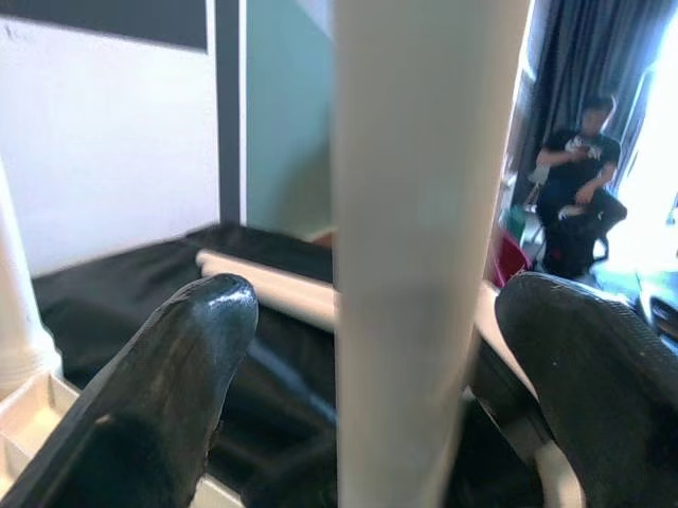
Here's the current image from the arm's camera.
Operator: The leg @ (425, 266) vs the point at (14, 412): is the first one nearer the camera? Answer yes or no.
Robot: Yes.
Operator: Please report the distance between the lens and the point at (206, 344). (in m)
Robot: About 0.074 m.
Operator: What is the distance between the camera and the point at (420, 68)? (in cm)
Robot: About 6.6 cm.
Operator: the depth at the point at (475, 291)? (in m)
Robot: About 0.088 m.
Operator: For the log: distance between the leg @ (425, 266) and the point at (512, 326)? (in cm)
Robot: About 2.8 cm.
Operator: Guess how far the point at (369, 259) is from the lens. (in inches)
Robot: About 3.2 in.
